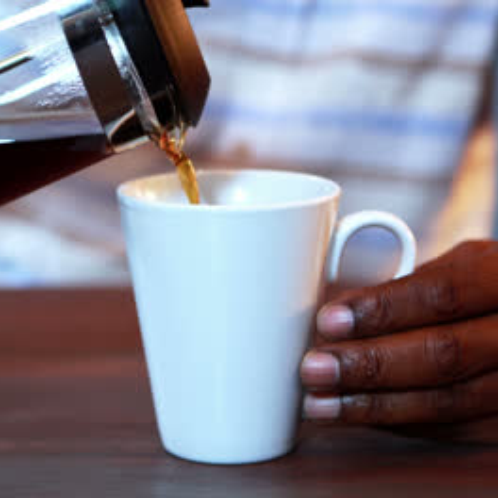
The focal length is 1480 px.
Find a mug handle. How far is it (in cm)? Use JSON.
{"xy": [372, 223], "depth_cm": 59.2}
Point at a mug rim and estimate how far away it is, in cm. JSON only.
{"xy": [227, 208], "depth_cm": 54.4}
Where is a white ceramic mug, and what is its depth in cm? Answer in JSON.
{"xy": [234, 302], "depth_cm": 56.0}
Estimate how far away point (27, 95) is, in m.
0.567
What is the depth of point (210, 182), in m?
0.633
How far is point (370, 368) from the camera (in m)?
0.581
